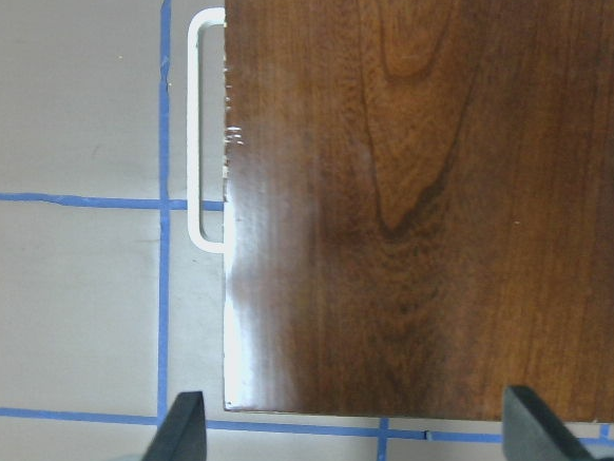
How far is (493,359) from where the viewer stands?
0.991 feet

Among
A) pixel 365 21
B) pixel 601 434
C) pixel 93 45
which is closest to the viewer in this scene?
pixel 365 21

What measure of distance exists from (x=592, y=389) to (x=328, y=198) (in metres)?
0.204

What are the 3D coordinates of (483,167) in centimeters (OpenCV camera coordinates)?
(10.4, -3.7, 28.6)

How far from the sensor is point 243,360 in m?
0.304

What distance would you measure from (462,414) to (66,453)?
0.452 meters

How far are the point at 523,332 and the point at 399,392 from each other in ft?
0.278

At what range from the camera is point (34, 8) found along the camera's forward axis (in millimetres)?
481

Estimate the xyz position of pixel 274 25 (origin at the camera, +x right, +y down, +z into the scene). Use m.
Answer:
(-0.018, -0.116, 0.277)

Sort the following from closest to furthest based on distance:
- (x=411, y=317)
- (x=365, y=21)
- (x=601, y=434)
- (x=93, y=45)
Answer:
(x=365, y=21)
(x=411, y=317)
(x=93, y=45)
(x=601, y=434)

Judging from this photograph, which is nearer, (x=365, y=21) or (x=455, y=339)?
(x=365, y=21)

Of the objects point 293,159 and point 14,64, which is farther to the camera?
point 14,64

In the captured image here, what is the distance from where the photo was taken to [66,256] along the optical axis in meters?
0.514

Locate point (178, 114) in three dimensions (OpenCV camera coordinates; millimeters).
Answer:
(-129, -117, 492)

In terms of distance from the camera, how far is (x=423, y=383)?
30.5 cm

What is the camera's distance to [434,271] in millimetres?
295

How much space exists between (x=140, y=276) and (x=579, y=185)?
0.413 metres

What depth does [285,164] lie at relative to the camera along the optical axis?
287 mm

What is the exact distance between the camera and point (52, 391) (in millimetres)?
534

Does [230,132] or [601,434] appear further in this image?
[601,434]

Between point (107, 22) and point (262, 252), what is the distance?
1.097 feet

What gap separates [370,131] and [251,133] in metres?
0.069

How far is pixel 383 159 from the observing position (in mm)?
286
